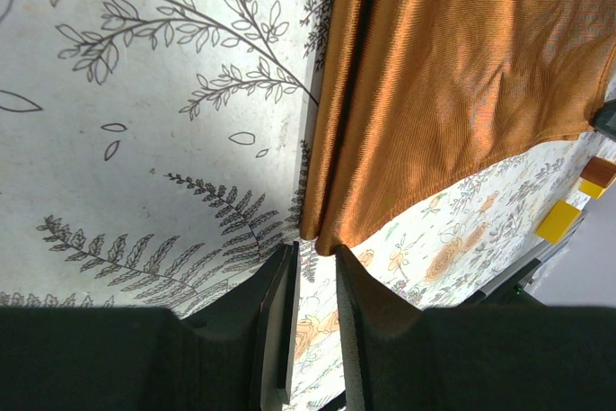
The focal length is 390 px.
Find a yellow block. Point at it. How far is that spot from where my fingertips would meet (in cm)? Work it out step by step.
Where the fingertips would meet: pixel (313, 248), depth ≈ 14.9 cm
Yellow block: pixel (564, 213), depth ≈ 46.2 cm
Ahead = object depth − fingertip depth = 46.2 − 14.9 = 31.3 cm
Right of the fingertips ≈ 29.8 cm
Down from the fingertips ≈ -0.2 cm
Total distance = √(ahead² + right² + down²) = √(31.3² + 29.8² + (-0.2)²) = 43.2 cm
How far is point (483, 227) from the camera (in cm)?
31.4
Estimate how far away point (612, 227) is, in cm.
68.9
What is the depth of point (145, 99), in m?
0.085
